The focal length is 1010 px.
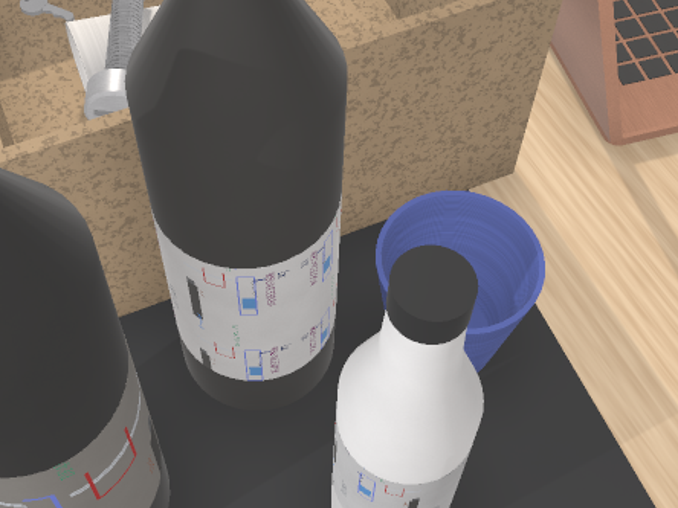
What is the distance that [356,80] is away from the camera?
1.665ft

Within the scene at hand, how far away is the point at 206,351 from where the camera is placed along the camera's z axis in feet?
1.703

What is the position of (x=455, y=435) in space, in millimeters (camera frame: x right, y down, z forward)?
(46, 71, 408)

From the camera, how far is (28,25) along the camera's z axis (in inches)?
28.09

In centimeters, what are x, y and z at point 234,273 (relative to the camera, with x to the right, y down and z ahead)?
(-4.6, 0.9, 43.9)

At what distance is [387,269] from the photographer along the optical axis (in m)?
0.548

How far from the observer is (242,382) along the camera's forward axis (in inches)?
21.13

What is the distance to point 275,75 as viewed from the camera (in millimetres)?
358

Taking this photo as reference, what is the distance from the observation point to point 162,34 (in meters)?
0.359

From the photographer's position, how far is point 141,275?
1.866 feet

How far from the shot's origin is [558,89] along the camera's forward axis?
0.697 m
